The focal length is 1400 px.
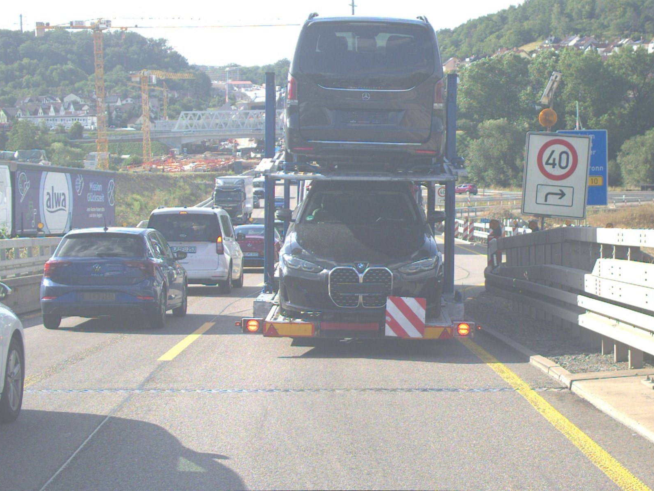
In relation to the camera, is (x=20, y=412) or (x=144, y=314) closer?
(x=20, y=412)

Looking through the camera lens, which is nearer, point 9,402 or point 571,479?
point 571,479

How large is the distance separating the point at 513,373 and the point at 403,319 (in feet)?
5.12

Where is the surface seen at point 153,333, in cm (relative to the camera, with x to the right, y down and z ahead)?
(-236, 119, 1905)

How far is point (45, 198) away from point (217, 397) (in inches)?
2008

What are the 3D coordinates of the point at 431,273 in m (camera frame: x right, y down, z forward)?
(1.14, 0.30, 15.25)

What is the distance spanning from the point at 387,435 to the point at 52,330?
34.5ft

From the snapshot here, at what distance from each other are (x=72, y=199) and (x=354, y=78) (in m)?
50.7

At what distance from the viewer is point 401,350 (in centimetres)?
1625

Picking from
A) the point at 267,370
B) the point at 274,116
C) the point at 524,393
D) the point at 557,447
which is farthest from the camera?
the point at 274,116

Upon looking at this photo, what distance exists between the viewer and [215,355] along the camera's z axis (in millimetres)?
15587

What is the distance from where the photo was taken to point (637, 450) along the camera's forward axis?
9202 millimetres

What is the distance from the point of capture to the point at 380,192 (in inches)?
658

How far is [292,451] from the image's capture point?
9.14 metres

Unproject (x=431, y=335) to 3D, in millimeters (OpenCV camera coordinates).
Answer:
(1103, 944, 14746)

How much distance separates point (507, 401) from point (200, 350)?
5.51 meters

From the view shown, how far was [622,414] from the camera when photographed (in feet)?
34.6

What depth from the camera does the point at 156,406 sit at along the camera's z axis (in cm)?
1120

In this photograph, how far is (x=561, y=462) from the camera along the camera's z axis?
8764 millimetres

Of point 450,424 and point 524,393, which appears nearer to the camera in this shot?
point 450,424

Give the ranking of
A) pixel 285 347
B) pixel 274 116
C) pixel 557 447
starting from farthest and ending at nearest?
pixel 274 116, pixel 285 347, pixel 557 447

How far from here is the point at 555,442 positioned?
9.61m

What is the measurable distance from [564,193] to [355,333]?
1281 cm
